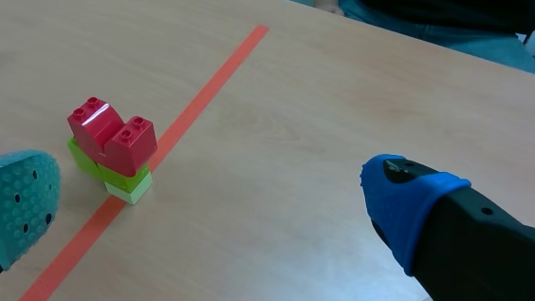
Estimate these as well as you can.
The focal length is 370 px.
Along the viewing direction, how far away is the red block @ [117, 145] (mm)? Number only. 292
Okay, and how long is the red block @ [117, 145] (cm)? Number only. 7.4
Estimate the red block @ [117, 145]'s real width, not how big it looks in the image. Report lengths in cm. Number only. 4.4
